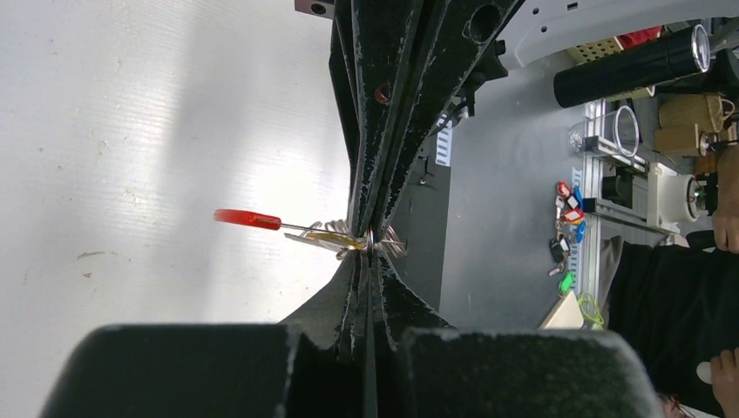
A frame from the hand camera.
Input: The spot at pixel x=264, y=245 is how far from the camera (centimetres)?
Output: 38.0 cm
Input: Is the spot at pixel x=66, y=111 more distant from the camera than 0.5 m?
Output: No
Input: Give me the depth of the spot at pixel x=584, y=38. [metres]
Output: 0.336 m
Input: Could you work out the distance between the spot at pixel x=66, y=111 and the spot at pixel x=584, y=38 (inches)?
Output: 17.3 in
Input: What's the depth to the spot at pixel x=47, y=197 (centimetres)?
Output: 28.5 cm
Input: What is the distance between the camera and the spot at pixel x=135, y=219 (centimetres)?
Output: 31.8 cm
